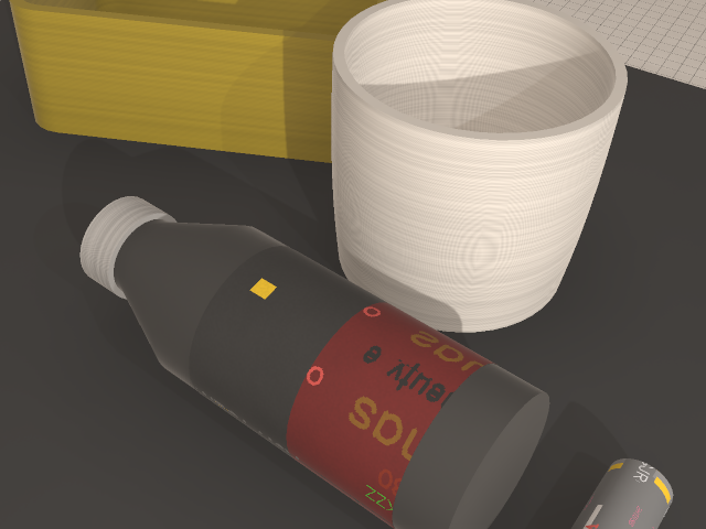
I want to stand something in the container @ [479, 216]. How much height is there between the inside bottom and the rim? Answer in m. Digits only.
0.076
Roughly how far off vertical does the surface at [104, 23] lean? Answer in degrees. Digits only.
1
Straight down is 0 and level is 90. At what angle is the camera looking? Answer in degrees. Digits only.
48
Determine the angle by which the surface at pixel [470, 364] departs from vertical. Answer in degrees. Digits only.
69
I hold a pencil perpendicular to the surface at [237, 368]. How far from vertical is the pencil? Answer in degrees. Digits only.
63
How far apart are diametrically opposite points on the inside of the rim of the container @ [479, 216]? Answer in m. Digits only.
0.083
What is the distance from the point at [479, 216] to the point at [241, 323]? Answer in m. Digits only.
0.077
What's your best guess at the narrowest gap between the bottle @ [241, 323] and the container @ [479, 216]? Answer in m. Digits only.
0.023
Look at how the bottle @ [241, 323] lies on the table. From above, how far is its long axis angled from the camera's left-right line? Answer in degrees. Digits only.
38
